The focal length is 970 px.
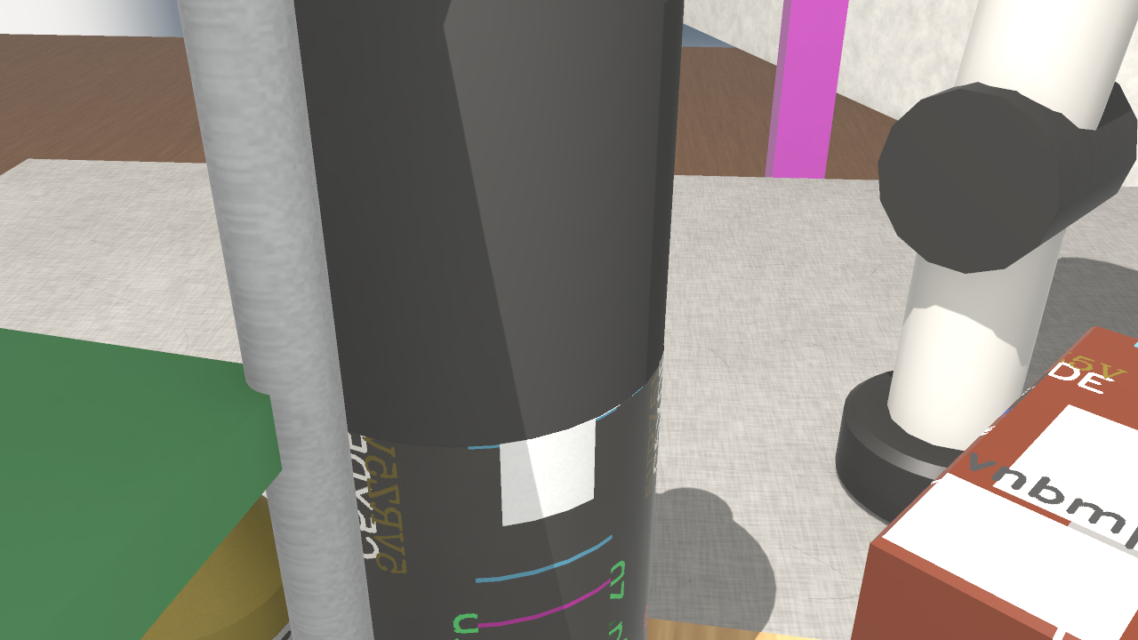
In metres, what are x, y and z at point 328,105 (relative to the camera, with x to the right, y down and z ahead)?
(-0.039, -0.034, 0.156)

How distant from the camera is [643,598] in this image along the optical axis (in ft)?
0.788

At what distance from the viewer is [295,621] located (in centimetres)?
16.7

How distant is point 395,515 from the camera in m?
0.194

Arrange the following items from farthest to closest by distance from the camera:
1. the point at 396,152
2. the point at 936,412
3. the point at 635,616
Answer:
the point at 936,412 → the point at 635,616 → the point at 396,152

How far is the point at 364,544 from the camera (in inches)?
7.93

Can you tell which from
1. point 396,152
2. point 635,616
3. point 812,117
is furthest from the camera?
point 812,117

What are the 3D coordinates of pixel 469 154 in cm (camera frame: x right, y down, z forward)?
(-1.6, -2.7, 15.7)

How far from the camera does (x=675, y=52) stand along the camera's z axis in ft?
0.582

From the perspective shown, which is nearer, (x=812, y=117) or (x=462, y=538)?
(x=462, y=538)

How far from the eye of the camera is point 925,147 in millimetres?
340

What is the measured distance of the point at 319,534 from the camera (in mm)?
156

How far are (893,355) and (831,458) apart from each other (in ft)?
0.353

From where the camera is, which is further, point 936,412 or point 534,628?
point 936,412

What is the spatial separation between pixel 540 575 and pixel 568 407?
41mm

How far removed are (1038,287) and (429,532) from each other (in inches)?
10.39

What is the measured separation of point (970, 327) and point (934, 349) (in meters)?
0.017

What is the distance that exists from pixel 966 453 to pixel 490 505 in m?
0.104

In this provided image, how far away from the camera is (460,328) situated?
172mm

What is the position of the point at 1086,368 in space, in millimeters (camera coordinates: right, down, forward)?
(67, 6, 126)

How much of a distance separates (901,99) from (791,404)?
320.1cm

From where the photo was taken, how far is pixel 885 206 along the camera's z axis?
1.176ft

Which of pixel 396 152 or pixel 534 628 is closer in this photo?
pixel 396 152
